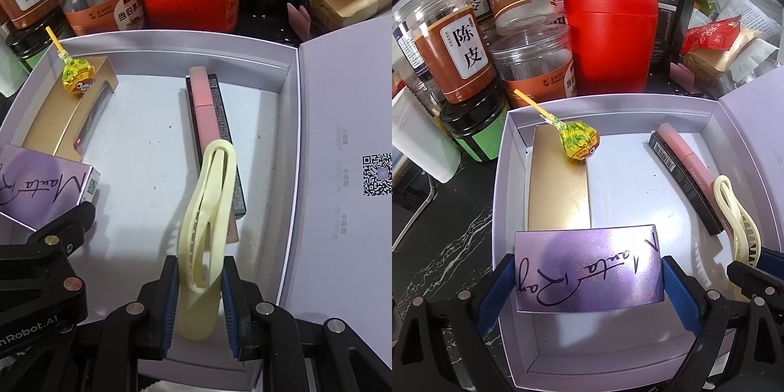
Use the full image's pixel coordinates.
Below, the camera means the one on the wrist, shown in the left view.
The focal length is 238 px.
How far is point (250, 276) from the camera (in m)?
0.153
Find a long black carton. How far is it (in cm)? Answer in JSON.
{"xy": [224, 119], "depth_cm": 16.1}
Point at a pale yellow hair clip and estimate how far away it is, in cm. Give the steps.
Location: (209, 222)
Endpoints: (179, 236), (226, 242)
Size in pixels = sqrt((226 - 179)^2 + (242 - 236)^2) = 47 px
Actual size: about 2.4 cm
Distance = focal length * actual size / size in pixels = 238 * 2.4 / 47 = 12.2 cm
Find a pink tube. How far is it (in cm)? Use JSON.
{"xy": [205, 107], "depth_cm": 15.4}
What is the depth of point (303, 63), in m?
0.127
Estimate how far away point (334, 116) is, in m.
0.101
